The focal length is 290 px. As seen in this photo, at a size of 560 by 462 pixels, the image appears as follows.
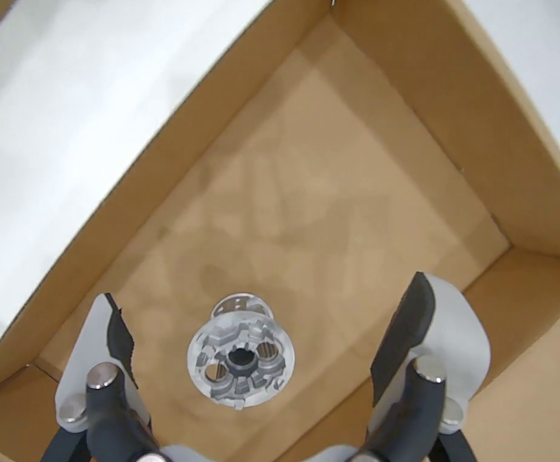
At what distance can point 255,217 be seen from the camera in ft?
0.635

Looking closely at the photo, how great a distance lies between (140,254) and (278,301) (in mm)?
100

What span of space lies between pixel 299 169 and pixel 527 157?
12.3 centimetres

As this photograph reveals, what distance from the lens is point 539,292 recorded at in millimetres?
179

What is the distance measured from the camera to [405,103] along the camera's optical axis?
189 mm

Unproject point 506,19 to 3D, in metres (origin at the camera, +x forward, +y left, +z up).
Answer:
(0.215, -0.167, 0.157)

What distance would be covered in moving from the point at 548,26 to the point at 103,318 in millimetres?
352

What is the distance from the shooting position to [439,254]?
8.34 inches

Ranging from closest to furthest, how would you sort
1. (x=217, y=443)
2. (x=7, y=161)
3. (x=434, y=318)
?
1. (x=434, y=318)
2. (x=7, y=161)
3. (x=217, y=443)

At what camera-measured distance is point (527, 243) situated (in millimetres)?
199

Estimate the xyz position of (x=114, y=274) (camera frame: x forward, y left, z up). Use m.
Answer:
(0.188, 0.112, -0.030)

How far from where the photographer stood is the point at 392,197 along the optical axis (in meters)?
0.200

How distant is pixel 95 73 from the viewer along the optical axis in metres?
0.177

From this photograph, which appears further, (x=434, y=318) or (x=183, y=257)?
(x=183, y=257)

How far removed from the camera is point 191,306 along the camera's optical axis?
199 millimetres

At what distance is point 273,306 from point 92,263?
11.7 cm

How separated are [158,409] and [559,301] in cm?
28.6

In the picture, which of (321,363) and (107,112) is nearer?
(107,112)

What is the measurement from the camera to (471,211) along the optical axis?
0.206 metres

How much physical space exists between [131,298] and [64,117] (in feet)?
0.401

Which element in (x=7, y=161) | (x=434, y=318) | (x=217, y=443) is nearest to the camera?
(x=434, y=318)

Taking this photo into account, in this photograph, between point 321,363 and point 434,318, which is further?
point 321,363

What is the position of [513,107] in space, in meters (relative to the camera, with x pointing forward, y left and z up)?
(0.135, -0.108, 0.057)
